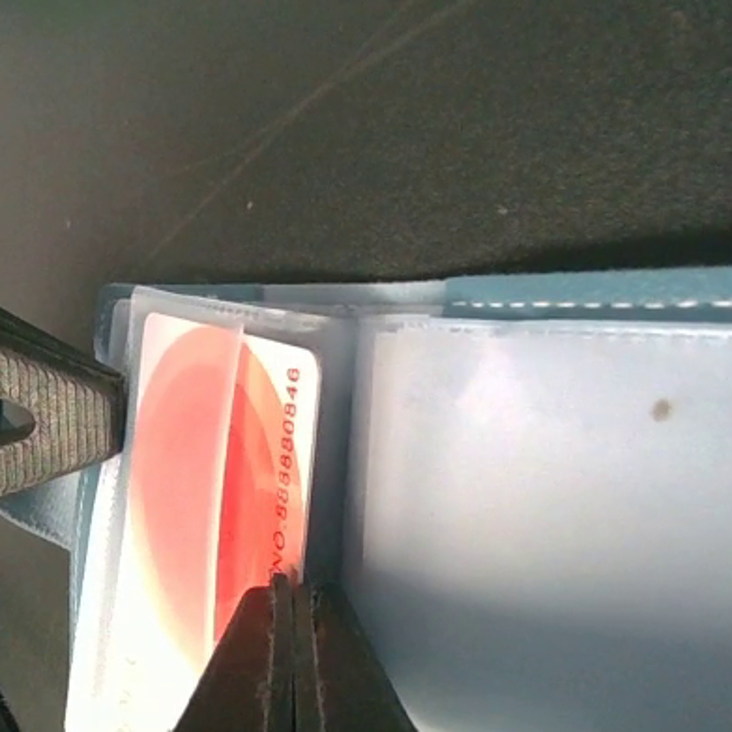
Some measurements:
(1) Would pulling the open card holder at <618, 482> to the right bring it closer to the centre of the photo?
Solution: No
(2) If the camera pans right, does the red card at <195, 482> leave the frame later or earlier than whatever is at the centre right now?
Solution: Earlier
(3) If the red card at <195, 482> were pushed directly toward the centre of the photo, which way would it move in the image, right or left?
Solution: Right
